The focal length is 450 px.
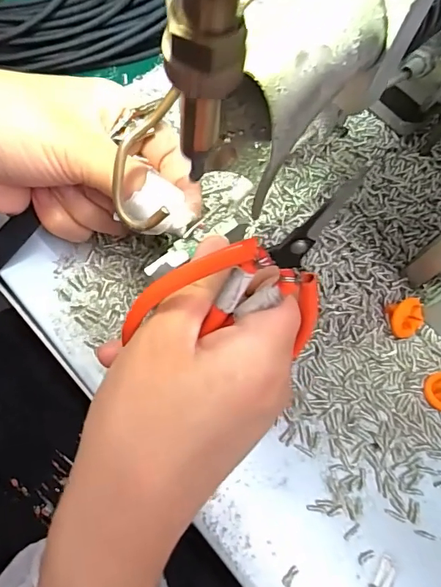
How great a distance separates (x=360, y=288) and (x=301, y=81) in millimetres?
129

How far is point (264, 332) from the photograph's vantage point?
155 millimetres

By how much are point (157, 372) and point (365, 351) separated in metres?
0.120

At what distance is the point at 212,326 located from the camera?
0.551 ft

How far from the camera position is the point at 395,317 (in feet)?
0.729

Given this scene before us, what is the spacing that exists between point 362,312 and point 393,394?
42mm

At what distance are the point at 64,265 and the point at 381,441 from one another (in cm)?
17.6

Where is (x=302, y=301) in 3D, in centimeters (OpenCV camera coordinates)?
(3.1, 0.3, 16.9)

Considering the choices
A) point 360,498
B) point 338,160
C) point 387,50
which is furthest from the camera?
point 338,160

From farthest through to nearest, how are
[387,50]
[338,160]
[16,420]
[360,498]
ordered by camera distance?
[16,420] → [338,160] → [360,498] → [387,50]

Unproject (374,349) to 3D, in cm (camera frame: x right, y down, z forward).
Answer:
(7.7, 2.8, 22.4)

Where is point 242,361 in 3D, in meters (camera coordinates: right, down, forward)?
(0.007, 0.023, 0.148)

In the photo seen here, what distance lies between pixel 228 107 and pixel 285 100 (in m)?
0.033

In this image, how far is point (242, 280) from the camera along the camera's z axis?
0.508ft

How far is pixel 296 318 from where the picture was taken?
0.542 feet

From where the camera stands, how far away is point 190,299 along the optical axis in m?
0.164

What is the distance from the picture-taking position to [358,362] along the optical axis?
0.724 ft

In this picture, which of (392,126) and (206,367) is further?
(392,126)

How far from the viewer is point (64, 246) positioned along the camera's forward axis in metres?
0.229

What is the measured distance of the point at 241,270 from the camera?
0.502 ft

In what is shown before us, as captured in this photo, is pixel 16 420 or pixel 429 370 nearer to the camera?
pixel 429 370

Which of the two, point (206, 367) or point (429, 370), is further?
point (429, 370)

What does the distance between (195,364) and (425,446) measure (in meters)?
0.131
